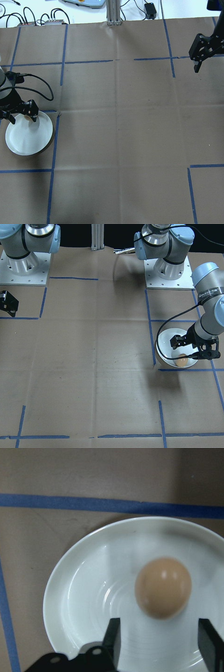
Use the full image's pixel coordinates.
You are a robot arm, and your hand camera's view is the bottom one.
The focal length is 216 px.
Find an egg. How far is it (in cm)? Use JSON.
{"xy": [164, 586], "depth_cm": 18.4}
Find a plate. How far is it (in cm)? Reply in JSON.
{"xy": [80, 587], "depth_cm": 19.2}
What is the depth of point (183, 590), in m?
0.191
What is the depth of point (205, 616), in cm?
20.3
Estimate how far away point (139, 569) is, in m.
0.186
